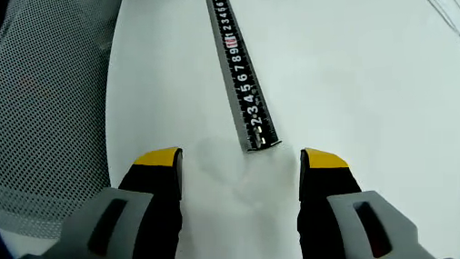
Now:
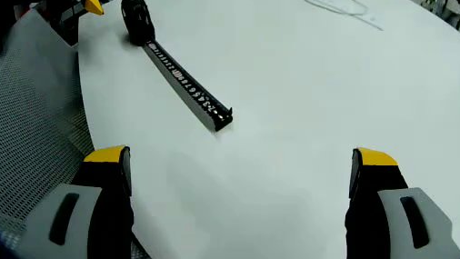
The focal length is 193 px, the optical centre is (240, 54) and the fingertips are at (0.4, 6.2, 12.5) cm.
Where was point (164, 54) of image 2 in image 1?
[225, 2]
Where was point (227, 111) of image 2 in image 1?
[274, 135]
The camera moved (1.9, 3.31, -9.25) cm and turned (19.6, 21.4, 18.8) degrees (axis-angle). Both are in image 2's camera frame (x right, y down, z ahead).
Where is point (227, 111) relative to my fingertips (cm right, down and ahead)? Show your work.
In image 1: (274, 135)
Lens distortion: small
With the camera's turn undone = (274, 135) rotated by (-19.6, -21.4, -18.8) degrees = (243, 218)
Disparity in y = 218 - 111 = 107 px
Pixels from centre = 218 - 54 = 164 px
Depth = (focal length · move down - pixels from centre · move ahead) / disparity = (193 · 3.31 - 164 · (-9.25)) / 107 = (638.83 - (-1517)) / 107 = 2155.83 / 107 = 20.1 cm
Right of the camera = (x - centre x) · depth / focal length = (227 - 240) · 20.1 / 193 = -1.4 cm
Down from the camera = (y - centre y) · depth / focal length = (111 - 54) · 20.1 / 193 = 5.9 cm
Offset = (right, down, depth) - fingertips = (-1.4, 5.9, 20.1) - (0.4, 6.2, 12.5) = (-1.8, -0.3, 7.6) cm
Between the fingers? no
